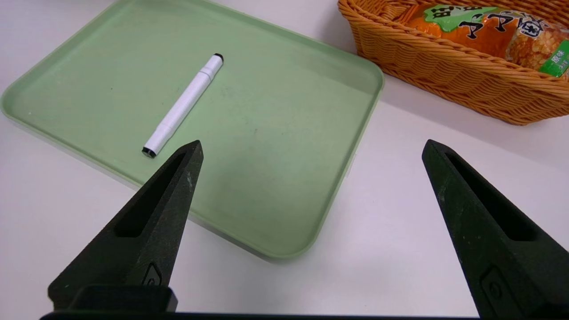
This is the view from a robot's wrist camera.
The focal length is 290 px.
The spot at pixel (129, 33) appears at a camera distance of 386 millimetres.
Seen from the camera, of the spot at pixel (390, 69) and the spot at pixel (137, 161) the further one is the spot at pixel (390, 69).
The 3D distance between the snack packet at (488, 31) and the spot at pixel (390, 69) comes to 105 millimetres.
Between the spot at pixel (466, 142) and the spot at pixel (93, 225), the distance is 402 millimetres.
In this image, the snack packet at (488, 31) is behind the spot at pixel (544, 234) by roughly 231 millimetres.
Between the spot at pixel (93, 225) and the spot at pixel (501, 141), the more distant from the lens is the spot at pixel (501, 141).
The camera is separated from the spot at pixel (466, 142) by 329 millimetres.
